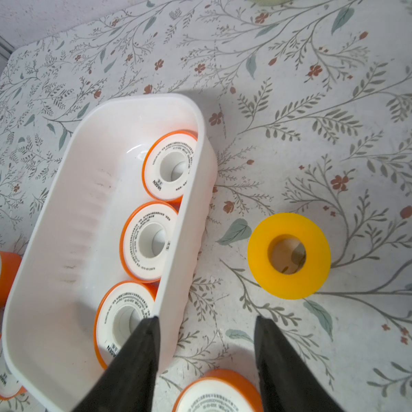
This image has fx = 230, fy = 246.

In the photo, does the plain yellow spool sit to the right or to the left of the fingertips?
right
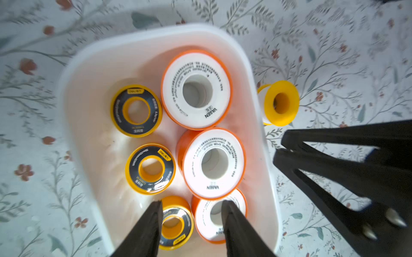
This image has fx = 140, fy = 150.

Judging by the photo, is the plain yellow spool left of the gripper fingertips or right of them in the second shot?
right
